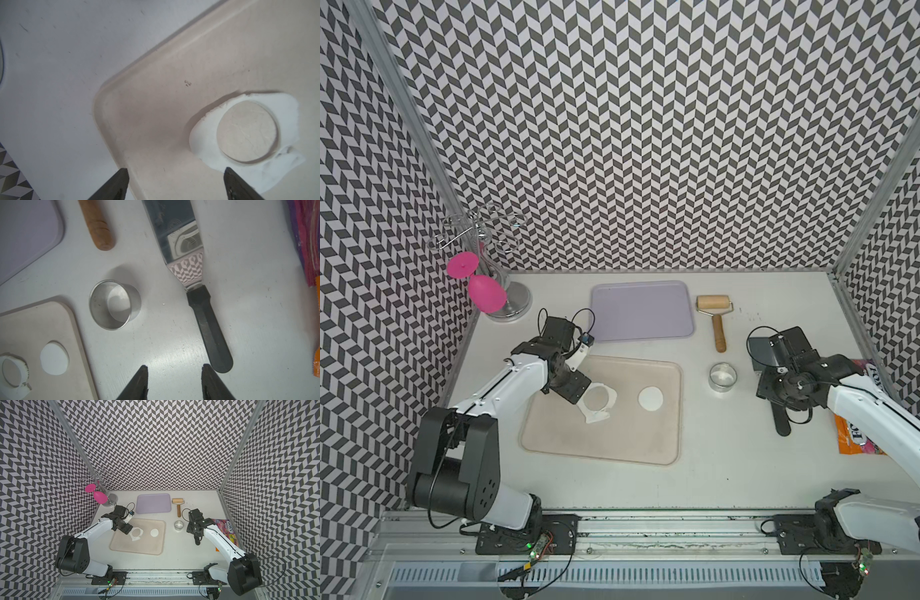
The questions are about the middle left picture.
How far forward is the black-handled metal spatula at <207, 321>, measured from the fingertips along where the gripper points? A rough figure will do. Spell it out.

Sixty-six millimetres.

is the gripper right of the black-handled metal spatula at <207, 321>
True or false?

False.

